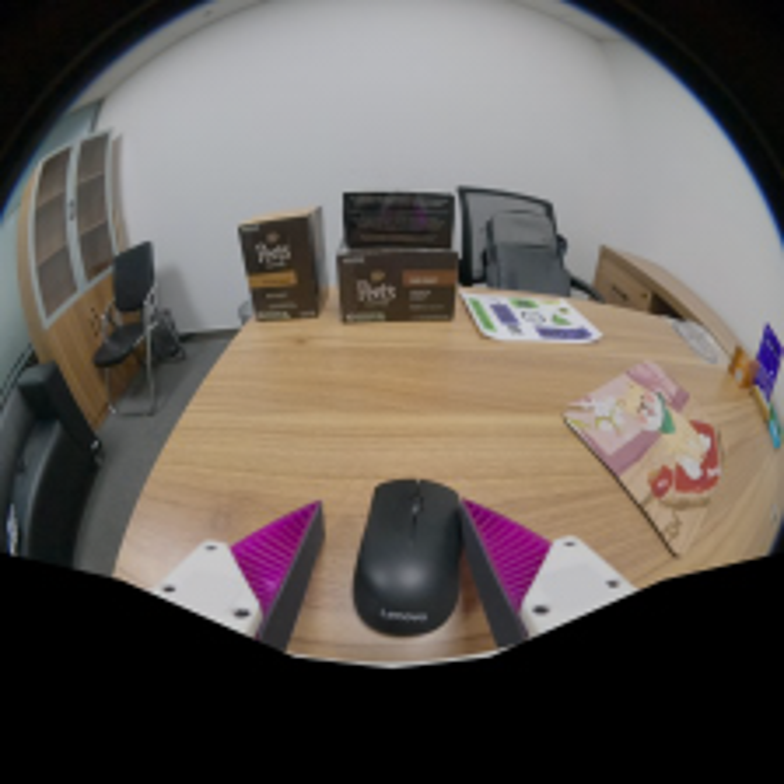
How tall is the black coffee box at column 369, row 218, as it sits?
It's 15.8cm tall.

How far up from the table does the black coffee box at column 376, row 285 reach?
It's 9.2cm tall.

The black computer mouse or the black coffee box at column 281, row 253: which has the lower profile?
It's the black computer mouse.

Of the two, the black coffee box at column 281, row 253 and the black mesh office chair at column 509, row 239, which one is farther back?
That's the black mesh office chair.

